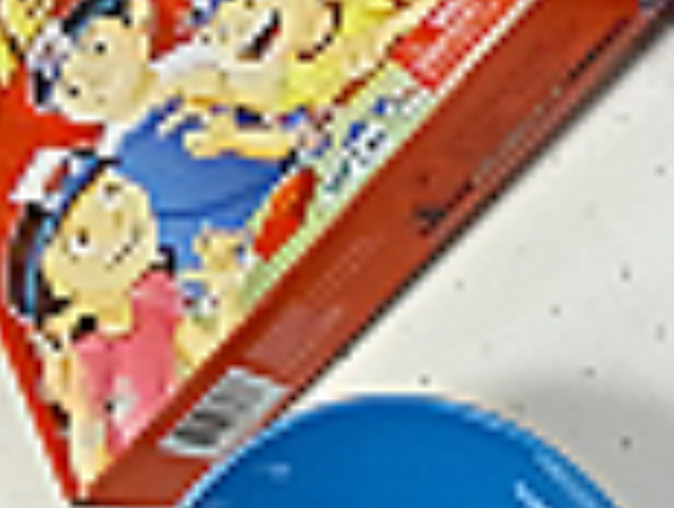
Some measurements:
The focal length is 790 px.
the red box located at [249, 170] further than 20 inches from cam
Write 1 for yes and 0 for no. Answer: 0
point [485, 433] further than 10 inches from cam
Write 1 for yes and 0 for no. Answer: 0
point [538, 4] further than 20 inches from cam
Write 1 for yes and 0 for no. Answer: 0
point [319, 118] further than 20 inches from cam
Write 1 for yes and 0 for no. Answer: 0
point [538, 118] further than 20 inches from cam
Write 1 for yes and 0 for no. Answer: 0
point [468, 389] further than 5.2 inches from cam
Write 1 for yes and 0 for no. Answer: 1
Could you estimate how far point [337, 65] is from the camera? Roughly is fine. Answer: approx. 10 inches
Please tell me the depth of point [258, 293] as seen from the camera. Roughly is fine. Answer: approx. 10 inches
